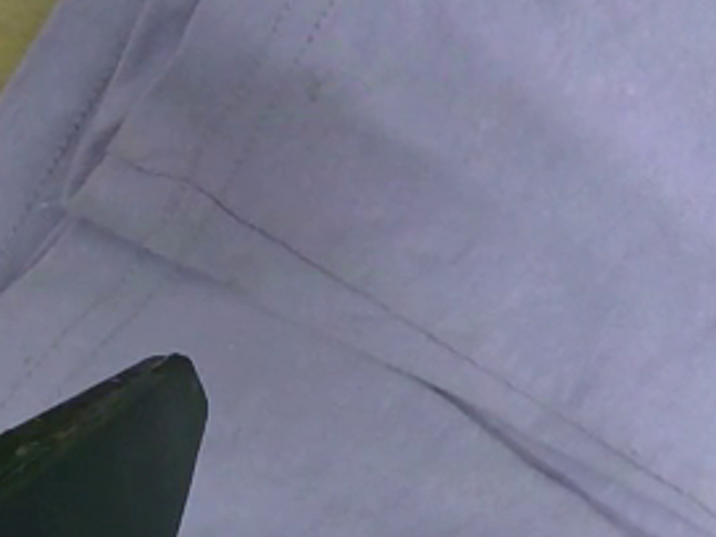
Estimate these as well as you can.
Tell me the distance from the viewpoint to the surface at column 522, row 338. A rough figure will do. Roughly 22 cm.
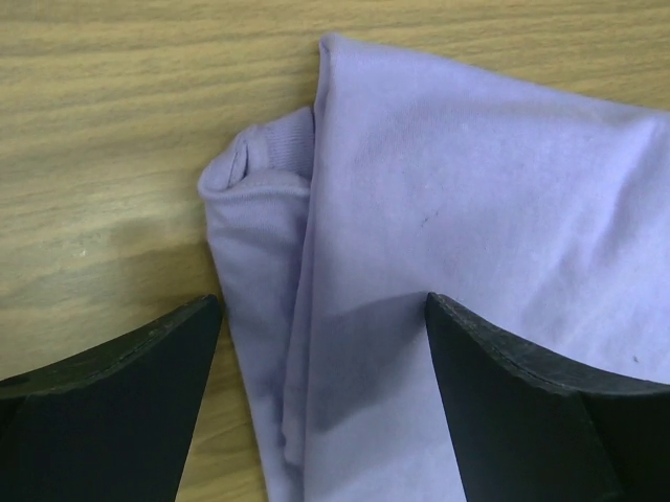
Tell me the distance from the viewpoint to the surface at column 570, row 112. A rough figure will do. Roughly 16 cm.
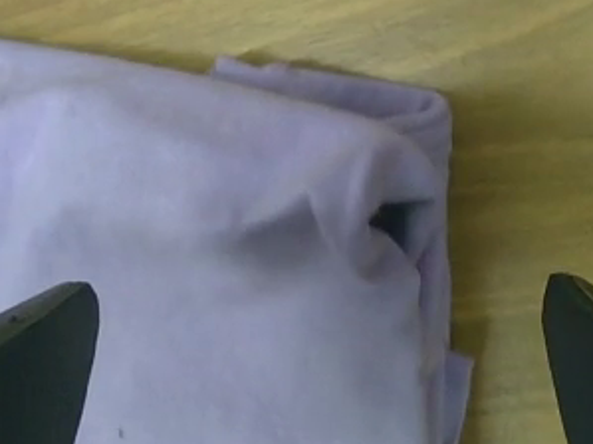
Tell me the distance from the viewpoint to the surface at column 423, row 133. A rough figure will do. Roughly 20 cm.
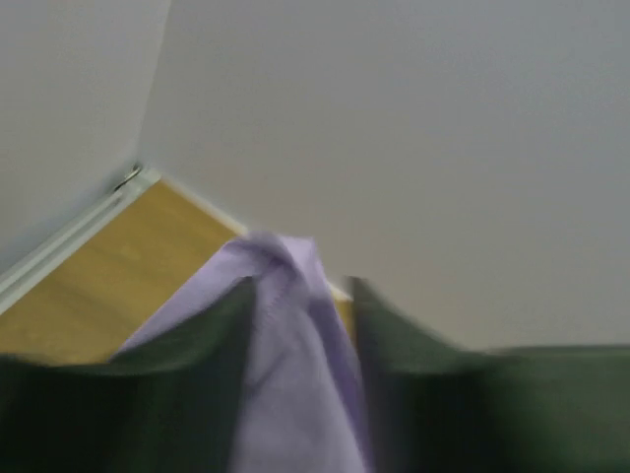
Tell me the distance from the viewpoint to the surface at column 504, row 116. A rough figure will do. Roughly 43 cm.
